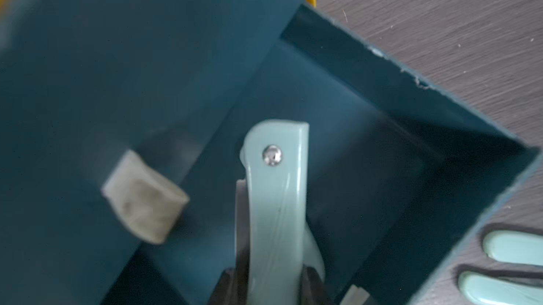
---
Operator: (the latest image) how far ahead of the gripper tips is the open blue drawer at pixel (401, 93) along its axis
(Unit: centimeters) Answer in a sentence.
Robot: Only counting the approach direction, the open blue drawer at pixel (401, 93) is forward of the fingertip plane by 6.0 centimeters.
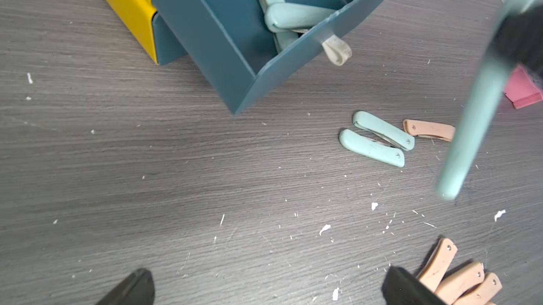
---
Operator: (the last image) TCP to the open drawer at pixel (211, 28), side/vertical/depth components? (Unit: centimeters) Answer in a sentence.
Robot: To bring the fingertips to the open drawer at pixel (211, 28), the gripper must move 3.0 centimeters left, 8.0 centimeters up and 9.3 centimeters forward.
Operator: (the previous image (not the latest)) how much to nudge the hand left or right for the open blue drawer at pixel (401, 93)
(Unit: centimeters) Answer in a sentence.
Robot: Compared with the fingertips, the open blue drawer at pixel (401, 93) sits off to the side by 7.0 centimeters right.
